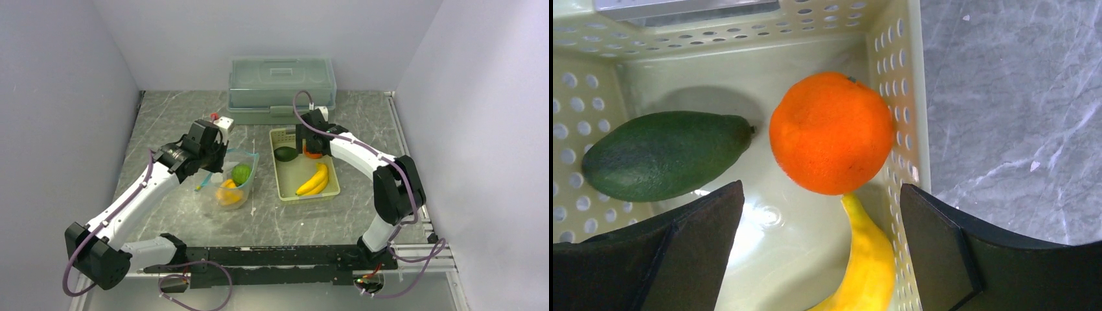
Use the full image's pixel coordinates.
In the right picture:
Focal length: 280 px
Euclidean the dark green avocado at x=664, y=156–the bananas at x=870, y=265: 14 cm
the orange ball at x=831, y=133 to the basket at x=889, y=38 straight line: 7 cm
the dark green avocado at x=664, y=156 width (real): 5 cm
